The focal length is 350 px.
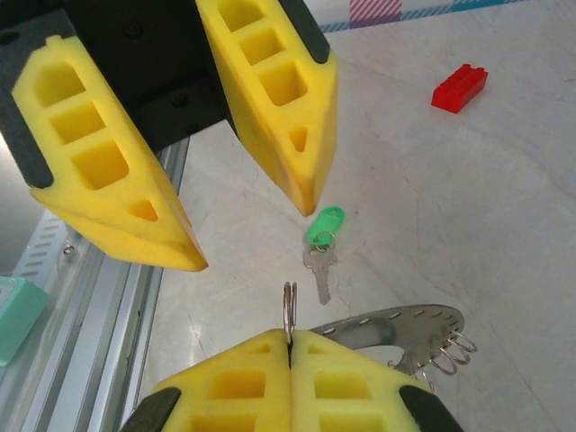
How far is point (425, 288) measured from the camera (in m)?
0.265

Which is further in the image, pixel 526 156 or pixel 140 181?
pixel 526 156

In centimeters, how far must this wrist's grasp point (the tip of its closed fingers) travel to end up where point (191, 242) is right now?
3.9

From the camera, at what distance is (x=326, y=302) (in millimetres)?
269

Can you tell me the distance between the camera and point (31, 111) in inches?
3.24

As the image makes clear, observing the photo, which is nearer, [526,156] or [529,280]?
[529,280]

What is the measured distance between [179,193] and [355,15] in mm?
459

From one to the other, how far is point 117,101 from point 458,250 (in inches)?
10.67

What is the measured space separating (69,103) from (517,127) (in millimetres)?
408

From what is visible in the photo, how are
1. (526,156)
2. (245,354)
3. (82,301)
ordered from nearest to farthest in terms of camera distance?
(245,354) < (82,301) < (526,156)

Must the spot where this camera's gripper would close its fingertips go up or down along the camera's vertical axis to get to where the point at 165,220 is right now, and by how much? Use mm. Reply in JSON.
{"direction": "up", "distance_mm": 34}

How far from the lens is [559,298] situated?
0.246 m

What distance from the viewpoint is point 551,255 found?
0.267 m

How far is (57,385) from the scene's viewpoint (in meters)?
0.257

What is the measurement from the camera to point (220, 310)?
27.7 centimetres

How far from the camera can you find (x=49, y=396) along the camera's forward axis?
0.831 feet

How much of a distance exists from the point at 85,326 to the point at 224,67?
27.2 centimetres

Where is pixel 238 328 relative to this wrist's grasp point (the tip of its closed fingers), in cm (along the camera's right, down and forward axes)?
(-3.5, 4.9, 17.2)

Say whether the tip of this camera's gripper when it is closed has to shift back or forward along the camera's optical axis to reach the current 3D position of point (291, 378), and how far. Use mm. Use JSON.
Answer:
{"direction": "back", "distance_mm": 26}

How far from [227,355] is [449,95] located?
0.398m

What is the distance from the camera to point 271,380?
0.067m

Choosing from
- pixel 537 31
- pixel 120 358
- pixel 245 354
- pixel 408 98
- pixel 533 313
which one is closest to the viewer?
pixel 245 354

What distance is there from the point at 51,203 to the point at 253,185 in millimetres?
286

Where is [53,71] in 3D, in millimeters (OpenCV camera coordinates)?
(-57, -36, 87)

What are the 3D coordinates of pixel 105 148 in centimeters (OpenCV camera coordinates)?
(-4.2, -1.6, 8.2)

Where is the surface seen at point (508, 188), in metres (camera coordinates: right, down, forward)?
(0.201, -0.026, 0.313)

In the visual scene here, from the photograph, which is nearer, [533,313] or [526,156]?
[533,313]
